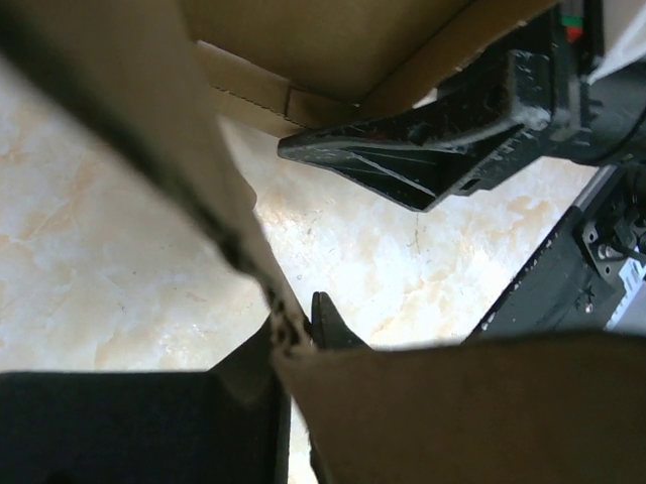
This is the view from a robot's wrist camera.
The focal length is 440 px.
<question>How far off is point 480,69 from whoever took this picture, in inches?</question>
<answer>It's roughly 6.1 in from the lens.</answer>
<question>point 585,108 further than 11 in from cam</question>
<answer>No</answer>
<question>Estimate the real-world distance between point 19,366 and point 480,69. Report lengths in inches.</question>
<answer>About 9.2 in apart.</answer>
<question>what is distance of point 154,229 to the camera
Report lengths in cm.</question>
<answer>The depth is 22.3 cm.</answer>
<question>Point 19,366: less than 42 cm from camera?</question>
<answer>Yes</answer>
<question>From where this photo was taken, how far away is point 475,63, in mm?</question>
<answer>Its depth is about 156 mm.</answer>
